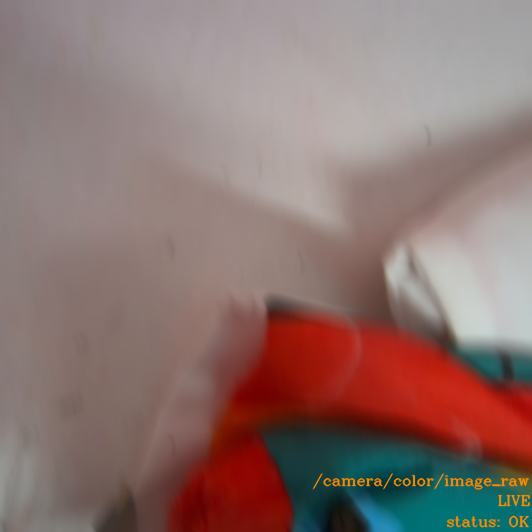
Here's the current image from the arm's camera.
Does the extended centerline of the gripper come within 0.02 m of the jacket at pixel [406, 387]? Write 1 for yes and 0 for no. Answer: 0
